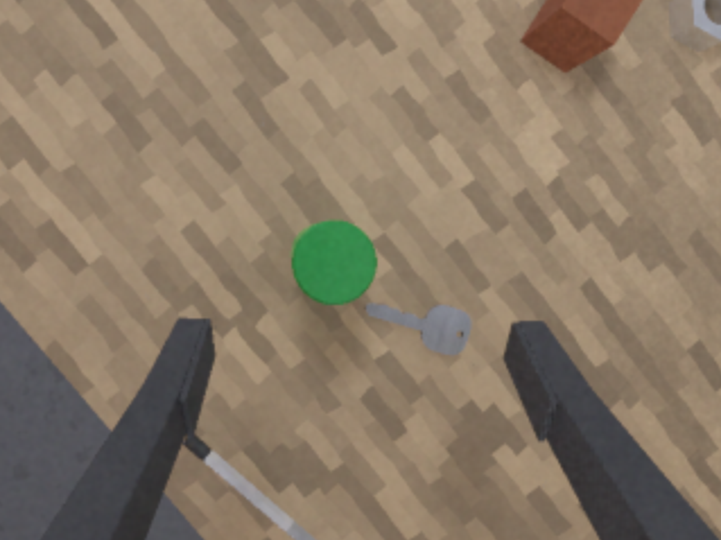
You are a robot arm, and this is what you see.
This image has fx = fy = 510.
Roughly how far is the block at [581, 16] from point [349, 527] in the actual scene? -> The distance of the block at [581, 16] from point [349, 527] is about 282 millimetres.
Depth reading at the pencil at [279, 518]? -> The camera is separated from the pencil at [279, 518] by 272 millimetres.
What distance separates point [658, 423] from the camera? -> Relative to the camera, point [658, 423] sits at a depth of 306 millimetres.
